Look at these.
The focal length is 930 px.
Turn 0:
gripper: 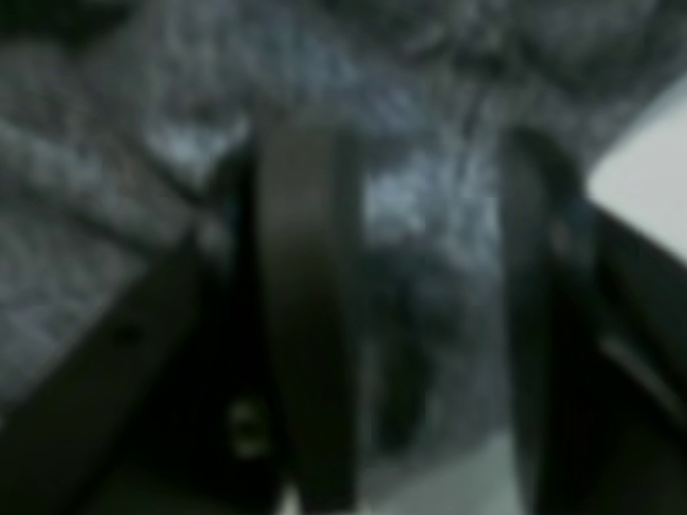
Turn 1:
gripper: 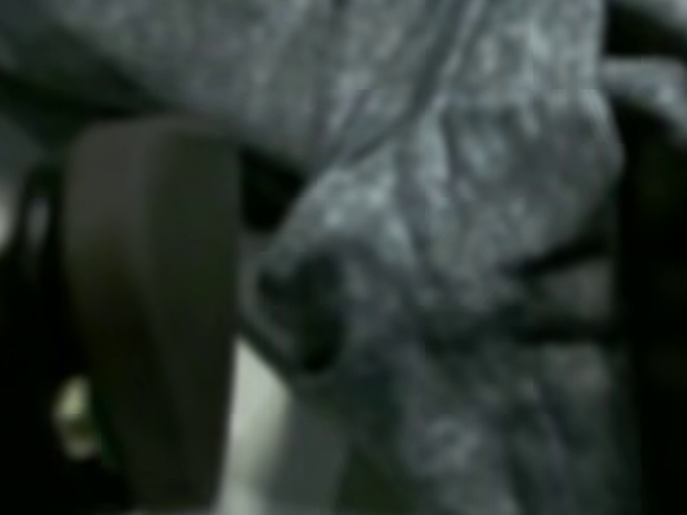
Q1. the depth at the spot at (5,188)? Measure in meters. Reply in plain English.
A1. The range from the camera to the spot at (5,188) is 0.187 meters.

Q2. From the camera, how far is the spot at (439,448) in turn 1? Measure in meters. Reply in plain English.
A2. The estimated depth of the spot at (439,448) in turn 1 from the camera is 0.122 meters.

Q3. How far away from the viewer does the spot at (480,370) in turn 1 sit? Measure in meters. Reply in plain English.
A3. The camera is separated from the spot at (480,370) in turn 1 by 0.121 meters.

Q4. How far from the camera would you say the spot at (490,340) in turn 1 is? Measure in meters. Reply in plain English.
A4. The range from the camera to the spot at (490,340) in turn 1 is 0.120 meters.

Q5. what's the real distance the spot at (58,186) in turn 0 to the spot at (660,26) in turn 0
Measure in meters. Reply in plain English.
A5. The estimated distance from the spot at (660,26) in turn 0 to the spot at (58,186) in turn 0 is 0.090 meters.

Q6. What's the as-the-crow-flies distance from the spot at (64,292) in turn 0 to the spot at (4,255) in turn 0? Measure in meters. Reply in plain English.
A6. The spot at (64,292) in turn 0 and the spot at (4,255) in turn 0 sit about 0.010 meters from each other.

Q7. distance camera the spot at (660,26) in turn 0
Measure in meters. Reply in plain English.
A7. The spot at (660,26) in turn 0 has a depth from the camera of 0.134 meters.

